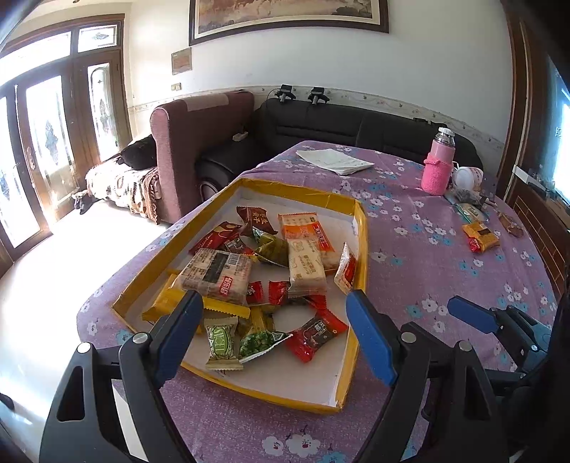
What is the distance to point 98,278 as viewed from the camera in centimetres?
116.7

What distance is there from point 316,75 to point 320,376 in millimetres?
1959

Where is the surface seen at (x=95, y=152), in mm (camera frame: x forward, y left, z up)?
(2096, 2436, 1107)

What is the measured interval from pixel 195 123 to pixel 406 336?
1509 mm

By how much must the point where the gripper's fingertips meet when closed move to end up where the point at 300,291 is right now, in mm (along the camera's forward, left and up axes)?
(94, -28, -26)

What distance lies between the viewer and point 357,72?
130.9 centimetres

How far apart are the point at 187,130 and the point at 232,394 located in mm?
1428

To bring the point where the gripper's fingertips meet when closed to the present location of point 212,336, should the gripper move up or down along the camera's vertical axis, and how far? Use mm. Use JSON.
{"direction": "down", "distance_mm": 61}

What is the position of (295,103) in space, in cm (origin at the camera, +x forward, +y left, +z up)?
(151.4, -16.5, 103.0)

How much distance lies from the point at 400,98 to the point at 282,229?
1.742m

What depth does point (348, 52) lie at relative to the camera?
1.230m

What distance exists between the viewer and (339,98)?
59.08 inches

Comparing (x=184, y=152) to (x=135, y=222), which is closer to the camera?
(x=184, y=152)

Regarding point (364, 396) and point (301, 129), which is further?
point (301, 129)

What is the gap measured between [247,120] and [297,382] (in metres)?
1.938

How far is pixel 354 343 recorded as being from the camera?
16.9 centimetres

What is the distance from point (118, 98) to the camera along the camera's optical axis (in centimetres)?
208.5

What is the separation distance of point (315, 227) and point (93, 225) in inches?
90.77

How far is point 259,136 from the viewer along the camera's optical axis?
1650 mm

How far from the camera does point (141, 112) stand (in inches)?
93.04

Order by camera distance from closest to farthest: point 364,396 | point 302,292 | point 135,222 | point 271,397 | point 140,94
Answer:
point 271,397 < point 364,396 < point 302,292 < point 135,222 < point 140,94

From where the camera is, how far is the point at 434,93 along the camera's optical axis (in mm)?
1113

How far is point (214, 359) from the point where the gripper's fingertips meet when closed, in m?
0.102

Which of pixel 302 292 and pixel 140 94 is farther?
pixel 140 94

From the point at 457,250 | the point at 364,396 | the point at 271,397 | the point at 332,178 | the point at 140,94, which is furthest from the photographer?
the point at 140,94

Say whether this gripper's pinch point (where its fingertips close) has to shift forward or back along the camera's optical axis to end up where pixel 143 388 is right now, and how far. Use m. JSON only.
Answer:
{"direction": "back", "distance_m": 0.085}

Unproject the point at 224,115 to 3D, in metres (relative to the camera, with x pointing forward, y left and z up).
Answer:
(1.459, 0.375, 0.892)
